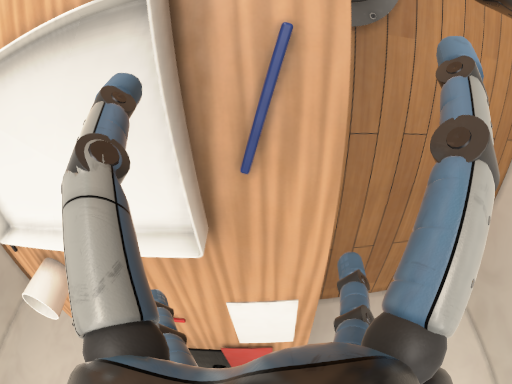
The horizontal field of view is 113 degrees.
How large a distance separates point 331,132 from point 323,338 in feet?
5.728

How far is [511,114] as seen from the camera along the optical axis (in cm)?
92.3

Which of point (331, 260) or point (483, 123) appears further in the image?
point (331, 260)

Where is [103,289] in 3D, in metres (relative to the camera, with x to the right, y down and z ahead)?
(-0.029, 0.019, 0.042)

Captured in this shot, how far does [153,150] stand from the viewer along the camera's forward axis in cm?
29.5

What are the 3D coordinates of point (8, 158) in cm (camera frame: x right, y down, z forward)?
(-41.8, -5.7, 29.2)

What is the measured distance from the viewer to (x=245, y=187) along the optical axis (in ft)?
1.094

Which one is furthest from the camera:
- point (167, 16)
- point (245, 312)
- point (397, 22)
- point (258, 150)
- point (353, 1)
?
point (397, 22)

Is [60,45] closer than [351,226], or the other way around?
[60,45]

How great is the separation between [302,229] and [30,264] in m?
0.681

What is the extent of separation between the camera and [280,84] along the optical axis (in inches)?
10.07

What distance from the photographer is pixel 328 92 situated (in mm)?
259

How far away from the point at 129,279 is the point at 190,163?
255mm

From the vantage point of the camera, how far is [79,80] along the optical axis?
237mm

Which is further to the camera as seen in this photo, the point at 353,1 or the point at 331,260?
the point at 331,260

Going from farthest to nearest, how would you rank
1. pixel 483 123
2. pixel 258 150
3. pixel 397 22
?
pixel 397 22, pixel 258 150, pixel 483 123

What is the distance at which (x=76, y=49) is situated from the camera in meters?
0.214

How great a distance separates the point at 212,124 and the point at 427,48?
42.47 inches

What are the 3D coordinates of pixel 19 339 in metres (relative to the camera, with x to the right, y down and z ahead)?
(-2.234, 1.393, 1.415)

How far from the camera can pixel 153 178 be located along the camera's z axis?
31.9cm

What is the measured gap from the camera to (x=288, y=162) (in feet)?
1.023

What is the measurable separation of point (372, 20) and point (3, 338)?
3632mm

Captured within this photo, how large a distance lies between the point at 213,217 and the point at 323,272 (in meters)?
0.228
